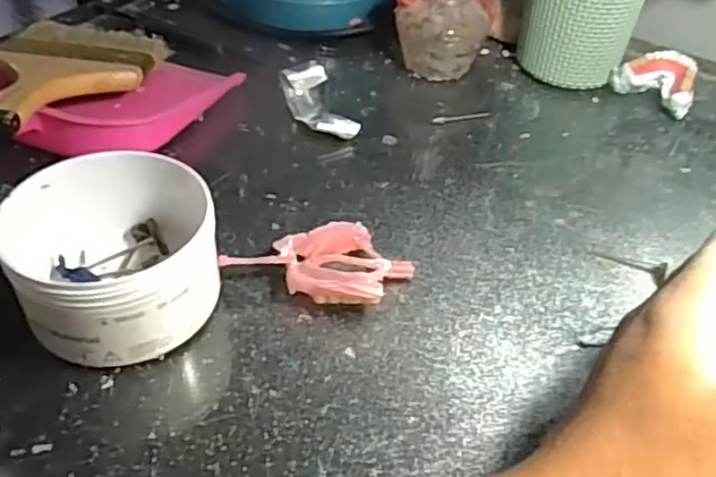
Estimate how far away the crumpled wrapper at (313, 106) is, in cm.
48.1
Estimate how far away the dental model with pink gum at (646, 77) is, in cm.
54.8
